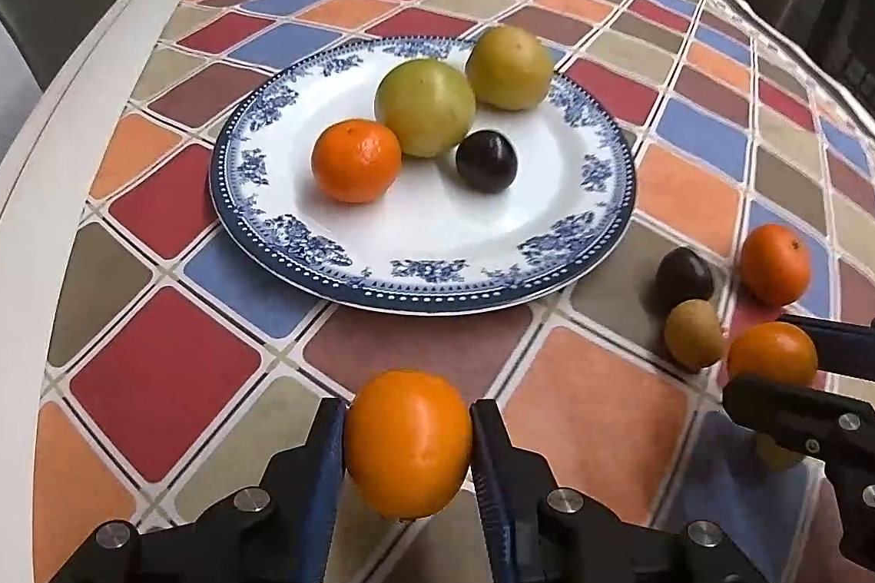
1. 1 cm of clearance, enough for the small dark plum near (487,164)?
Nope
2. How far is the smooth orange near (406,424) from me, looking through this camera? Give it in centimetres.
10.4 cm
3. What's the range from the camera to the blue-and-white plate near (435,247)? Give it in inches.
7.8 in
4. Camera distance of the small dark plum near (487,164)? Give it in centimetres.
20.6 cm
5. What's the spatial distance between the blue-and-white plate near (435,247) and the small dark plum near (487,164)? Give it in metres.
0.047 m
